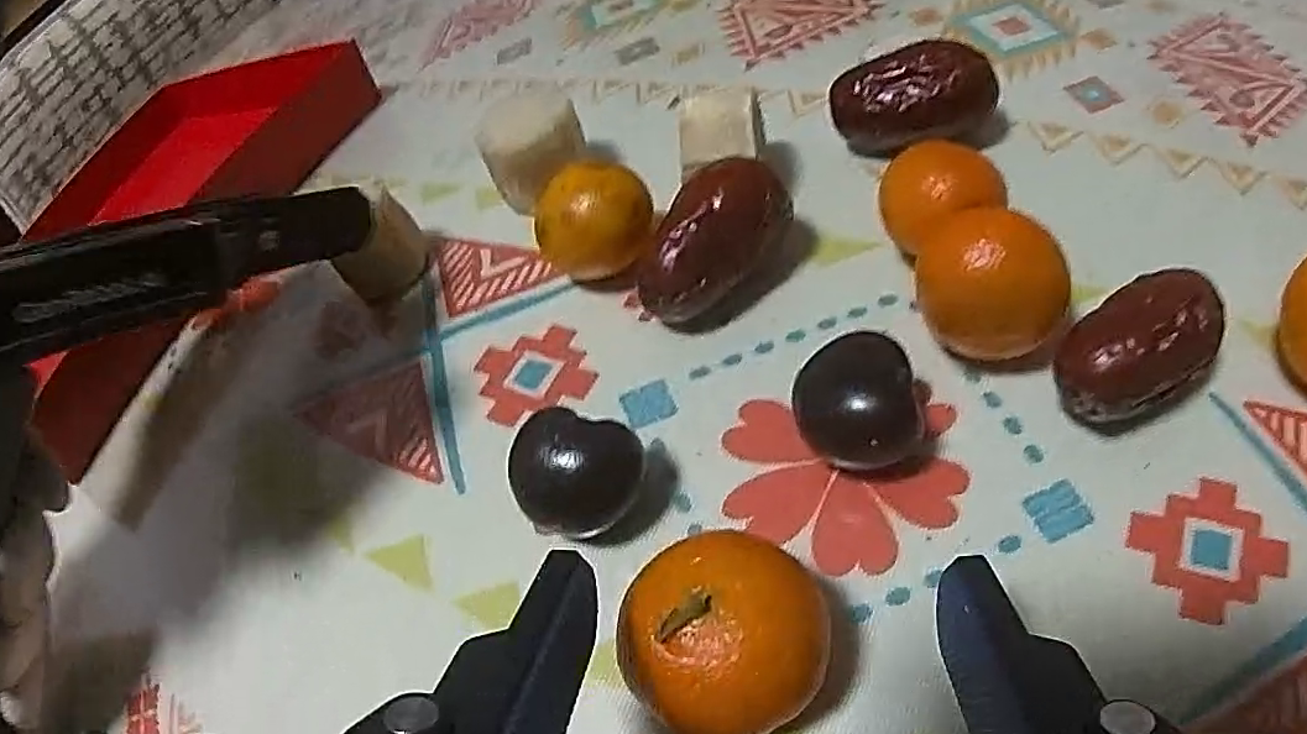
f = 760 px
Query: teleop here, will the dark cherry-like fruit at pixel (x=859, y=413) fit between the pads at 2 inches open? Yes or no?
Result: yes
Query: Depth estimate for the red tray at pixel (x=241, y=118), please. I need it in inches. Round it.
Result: about 14 inches
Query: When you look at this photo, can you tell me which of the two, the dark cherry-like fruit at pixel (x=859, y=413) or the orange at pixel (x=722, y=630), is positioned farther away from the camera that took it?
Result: the dark cherry-like fruit
